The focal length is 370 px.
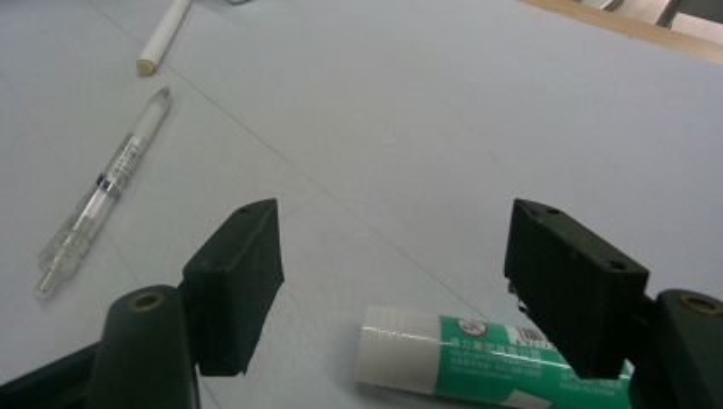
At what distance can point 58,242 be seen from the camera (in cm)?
17.1

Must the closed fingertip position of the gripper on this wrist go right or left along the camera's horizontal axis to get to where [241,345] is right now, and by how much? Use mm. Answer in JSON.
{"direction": "left", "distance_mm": 31}

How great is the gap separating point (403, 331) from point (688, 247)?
151mm

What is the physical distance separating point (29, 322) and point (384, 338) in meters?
0.142

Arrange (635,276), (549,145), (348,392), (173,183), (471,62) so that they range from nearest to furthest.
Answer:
1. (635,276)
2. (348,392)
3. (173,183)
4. (549,145)
5. (471,62)

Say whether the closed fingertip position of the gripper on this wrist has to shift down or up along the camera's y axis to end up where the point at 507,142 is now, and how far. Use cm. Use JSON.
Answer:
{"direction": "up", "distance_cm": 4.3}

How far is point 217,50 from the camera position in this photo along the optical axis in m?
0.291

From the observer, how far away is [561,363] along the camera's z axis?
0.115 meters

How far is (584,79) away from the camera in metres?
0.267

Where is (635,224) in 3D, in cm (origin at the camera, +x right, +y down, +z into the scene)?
(13.6, 1.0, 18.2)

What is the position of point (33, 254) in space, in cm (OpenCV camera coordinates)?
(-14.9, 2.3, 16.7)

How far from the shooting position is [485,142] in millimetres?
220

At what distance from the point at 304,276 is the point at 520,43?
26.5cm

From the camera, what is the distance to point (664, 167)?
208mm

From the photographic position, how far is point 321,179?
7.83 inches

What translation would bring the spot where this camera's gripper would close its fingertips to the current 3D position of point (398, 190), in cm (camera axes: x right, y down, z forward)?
(1.1, -1.4, 8.2)

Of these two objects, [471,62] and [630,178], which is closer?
[630,178]

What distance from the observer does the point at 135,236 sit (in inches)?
6.84

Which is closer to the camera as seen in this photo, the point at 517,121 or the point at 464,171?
the point at 464,171

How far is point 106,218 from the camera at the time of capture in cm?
18.1

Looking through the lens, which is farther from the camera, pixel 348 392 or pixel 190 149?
pixel 190 149

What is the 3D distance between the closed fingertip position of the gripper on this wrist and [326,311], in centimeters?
5.8

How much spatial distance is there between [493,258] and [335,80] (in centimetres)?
16.6

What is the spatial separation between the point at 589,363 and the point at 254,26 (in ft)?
1.106

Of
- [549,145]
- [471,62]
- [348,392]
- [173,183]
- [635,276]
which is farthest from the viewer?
[471,62]

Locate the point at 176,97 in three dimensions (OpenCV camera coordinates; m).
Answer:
(-0.124, -0.071, 0.249)

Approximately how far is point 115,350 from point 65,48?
1.126ft
